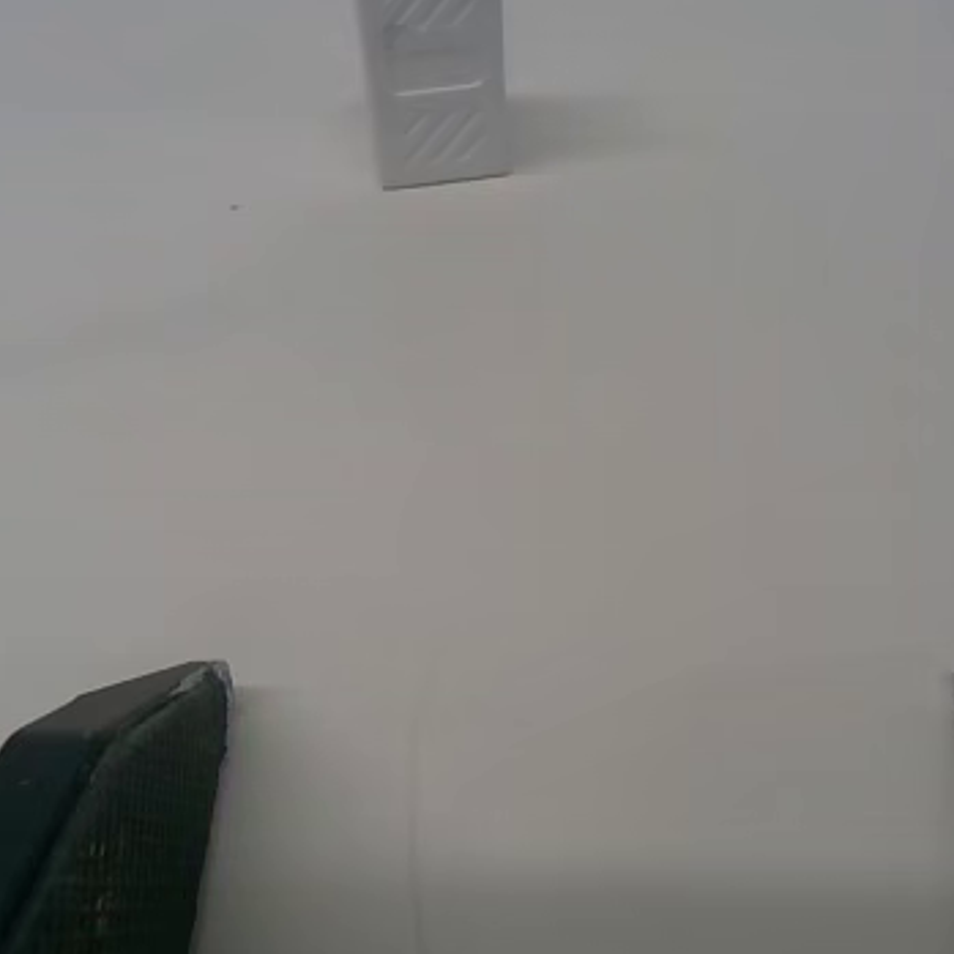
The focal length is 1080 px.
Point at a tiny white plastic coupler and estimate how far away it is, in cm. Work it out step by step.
Pixel: (427, 61)
Endpoints: (365, 65), (501, 54)
Span in the image = √((501 - 365)² + (65 - 54)²) = 136 px
Actual span ≈ 1.9 cm
Distance from the camera = focal length · actual span / span in the image = 1080 · 1.9 / 136 = 15.1 cm
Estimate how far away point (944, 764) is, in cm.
9.7
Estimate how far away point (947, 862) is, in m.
0.09
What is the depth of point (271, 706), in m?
0.10
